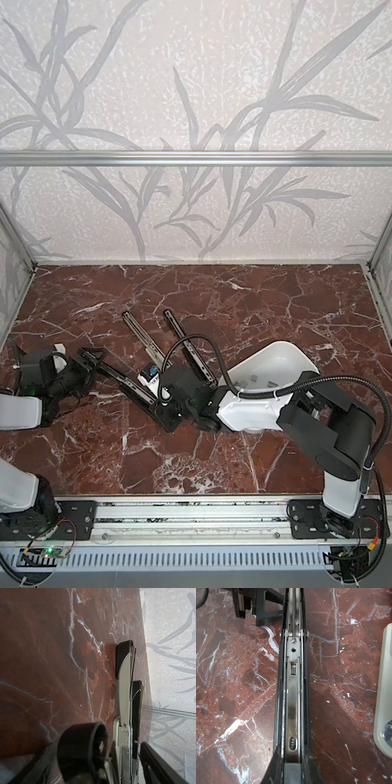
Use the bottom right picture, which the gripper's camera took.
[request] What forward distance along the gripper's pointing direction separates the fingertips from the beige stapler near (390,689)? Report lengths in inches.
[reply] 1.8 in
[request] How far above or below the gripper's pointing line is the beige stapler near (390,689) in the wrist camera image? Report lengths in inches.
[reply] up: 1.2 in
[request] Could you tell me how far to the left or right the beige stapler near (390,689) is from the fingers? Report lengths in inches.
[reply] right: 4.4 in
